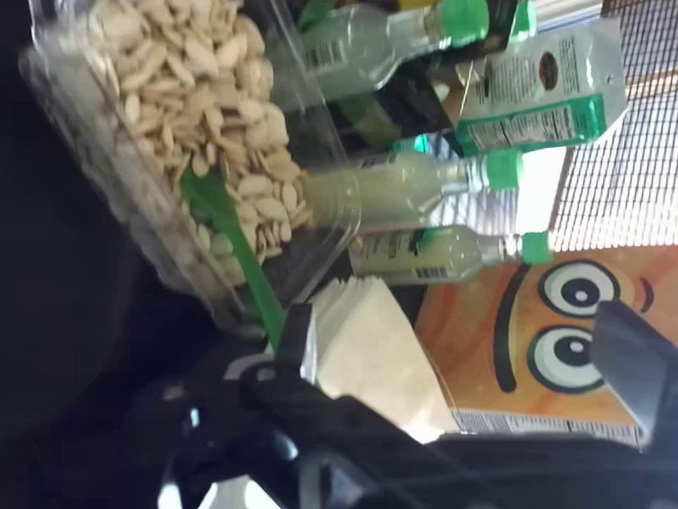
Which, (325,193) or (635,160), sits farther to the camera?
(635,160)

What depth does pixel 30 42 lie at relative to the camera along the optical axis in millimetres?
238

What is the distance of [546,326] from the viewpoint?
466 millimetres

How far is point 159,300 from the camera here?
11.11 inches

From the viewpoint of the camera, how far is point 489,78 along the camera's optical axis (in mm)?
643

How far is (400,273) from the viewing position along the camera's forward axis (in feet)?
1.397

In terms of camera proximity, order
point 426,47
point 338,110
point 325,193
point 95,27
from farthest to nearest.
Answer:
point 338,110 → point 325,193 → point 426,47 → point 95,27

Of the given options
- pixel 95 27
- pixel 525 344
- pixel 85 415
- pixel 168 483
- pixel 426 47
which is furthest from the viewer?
pixel 525 344

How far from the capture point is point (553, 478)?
0.084 metres

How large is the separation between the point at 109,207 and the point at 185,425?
0.187 m

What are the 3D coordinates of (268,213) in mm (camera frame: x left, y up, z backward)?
(42, 24, -311)

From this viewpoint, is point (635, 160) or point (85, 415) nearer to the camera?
point (85, 415)

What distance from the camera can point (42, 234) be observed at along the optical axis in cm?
23.5

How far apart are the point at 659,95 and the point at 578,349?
5.210ft

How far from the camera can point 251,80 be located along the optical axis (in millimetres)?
277

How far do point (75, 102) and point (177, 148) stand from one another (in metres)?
0.052

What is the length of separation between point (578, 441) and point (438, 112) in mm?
307

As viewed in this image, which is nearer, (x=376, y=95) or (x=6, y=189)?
(x=6, y=189)

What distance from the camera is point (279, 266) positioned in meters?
0.315

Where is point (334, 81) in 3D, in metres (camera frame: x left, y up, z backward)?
(0.003, 0.103, -0.311)

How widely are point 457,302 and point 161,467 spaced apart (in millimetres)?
476

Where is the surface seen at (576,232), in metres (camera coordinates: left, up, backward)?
(-0.708, 0.066, -1.518)
